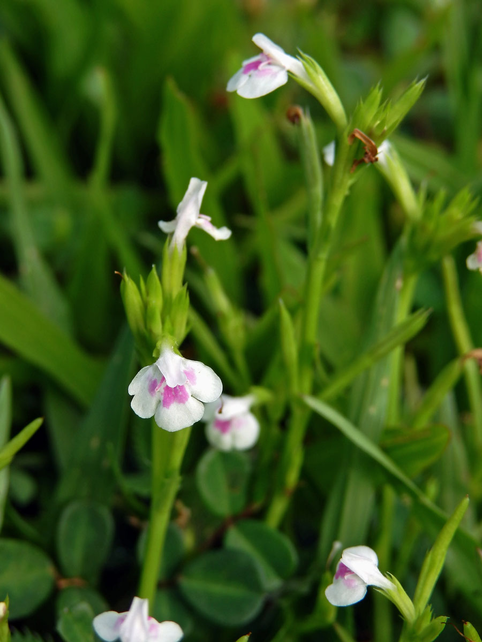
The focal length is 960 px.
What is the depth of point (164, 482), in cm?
12.2
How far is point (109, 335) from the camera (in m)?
0.190
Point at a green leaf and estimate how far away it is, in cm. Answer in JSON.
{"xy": [100, 430], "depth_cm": 14.9}
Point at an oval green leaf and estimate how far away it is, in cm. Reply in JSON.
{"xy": [84, 539], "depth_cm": 14.2}
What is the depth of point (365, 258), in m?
0.190
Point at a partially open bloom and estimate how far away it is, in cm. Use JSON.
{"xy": [173, 390], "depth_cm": 10.8}
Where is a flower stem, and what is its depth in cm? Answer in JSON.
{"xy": [307, 345], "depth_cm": 13.4}
